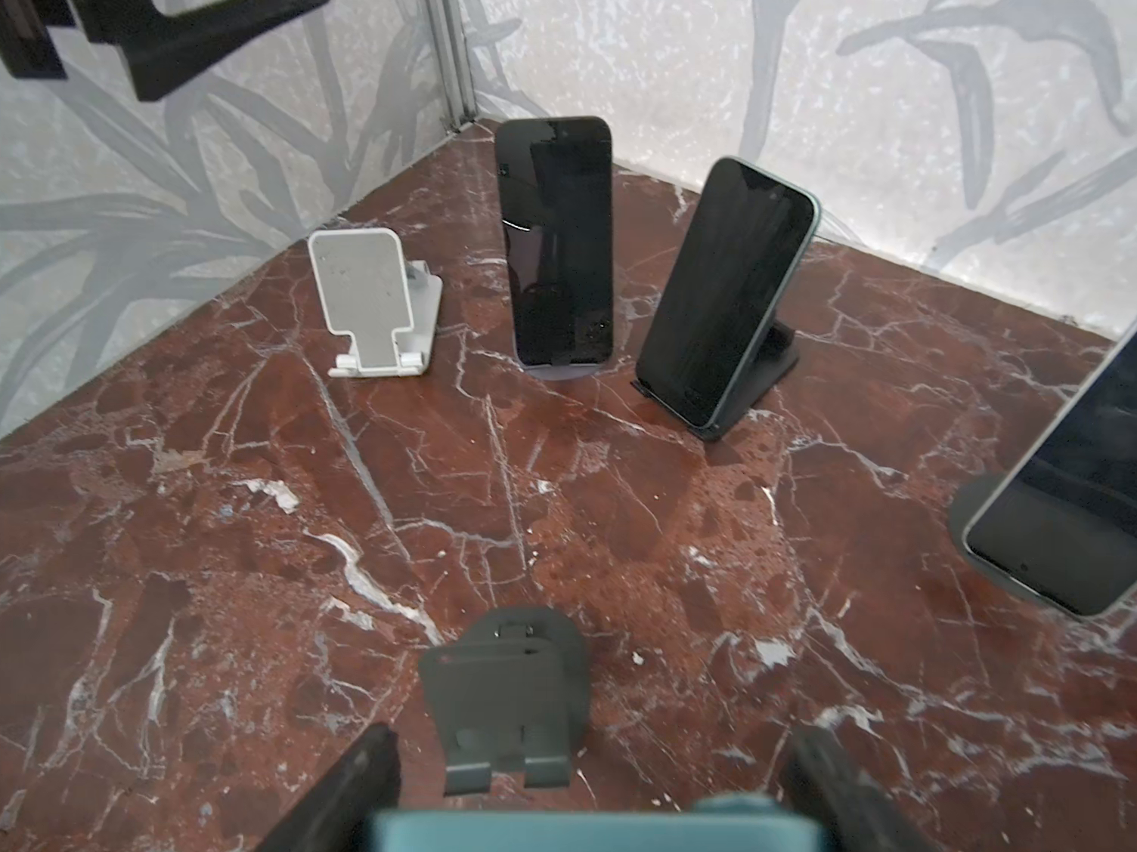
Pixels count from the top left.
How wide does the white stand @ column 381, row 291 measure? 10.0 cm
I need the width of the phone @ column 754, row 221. 7.2 cm
